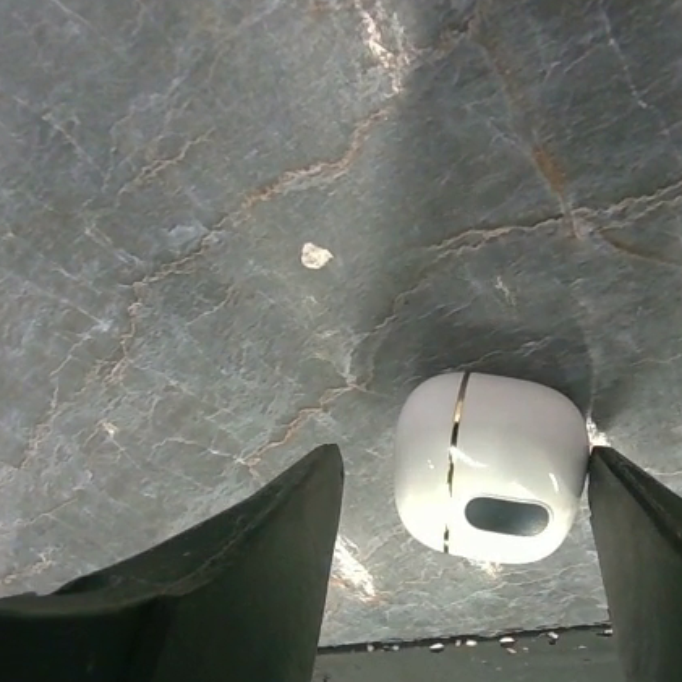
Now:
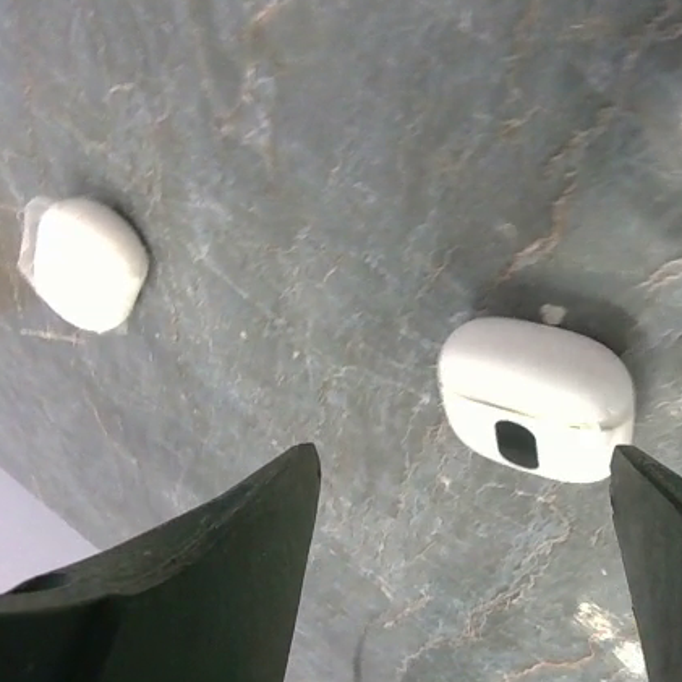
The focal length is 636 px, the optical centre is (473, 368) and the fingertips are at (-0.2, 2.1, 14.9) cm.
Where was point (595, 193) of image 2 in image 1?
[411, 128]
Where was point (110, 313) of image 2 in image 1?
out of view
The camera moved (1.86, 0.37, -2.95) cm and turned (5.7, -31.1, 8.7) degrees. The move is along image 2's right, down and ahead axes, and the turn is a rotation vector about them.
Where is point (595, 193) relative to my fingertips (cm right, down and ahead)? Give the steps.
In image 1: (411, 128)
Lens distortion: small
Corrected for the turn = (411, 128) rotated by (-5.7, 31.1, -8.7) degrees = (736, 167)
Disparity in x = 736 − 595 = 141 px
Pixels from centre = 736 − 473 = 263 px
Depth = (focal length × move right − pixels from centre × move ahead) ÷ disparity = (636 × 1.86 − 263 × (-2.95)) ÷ 141 = (1182.96 − (-775.85)) ÷ 141 = 1958.81 ÷ 141 = 13.9 cm
Right of the camera = (x − centre x) × depth ÷ focal length = (595 − 473) × 13.9 ÷ 636 = 2.7 cm
Down from the camera = (y − centre y) × depth ÷ focal length = (193 − 368) × 13.9 ÷ 636 = -3.8 cm
From the fingertips = (right, down, depth) − fingertips = (2.7, -3.8, 13.9) − (-0.2, 2.1, 14.9) = (2.9, -5.9, -1.0) cm
Between the fingers? no
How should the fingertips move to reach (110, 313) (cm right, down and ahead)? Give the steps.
In image 1: out of view, so can't triangulate
Depth ≈ 25.3 cm
Right of the camera ≈ -14.6 cm
Down from the camera ≈ -2.2 cm
From the fingertips = (right, down, depth) − fingertips = (-14.6, -2.2, 25.3) − (-0.2, 2.1, 14.9) = (-14.4, -4.3, 10.4) cm
Between the fingers? no
